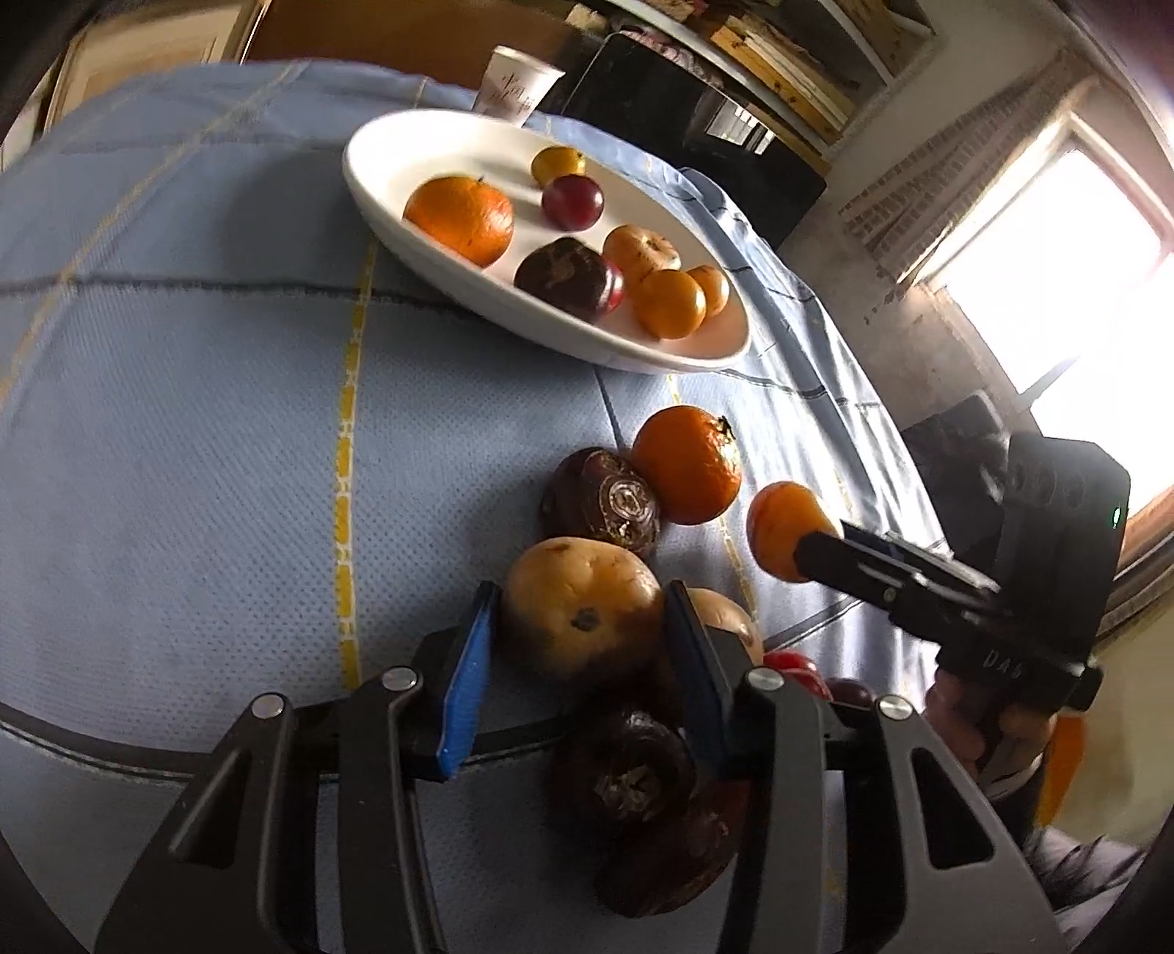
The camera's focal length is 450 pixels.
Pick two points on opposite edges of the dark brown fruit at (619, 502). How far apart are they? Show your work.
Real size ≈ 3.9 cm
Edges: (547, 485), (660, 512)
Size in the image = √((660 - 547)² + (512 - 485)²) = 116 px
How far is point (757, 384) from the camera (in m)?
0.296
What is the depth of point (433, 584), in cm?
12.1
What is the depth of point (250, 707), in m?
0.060
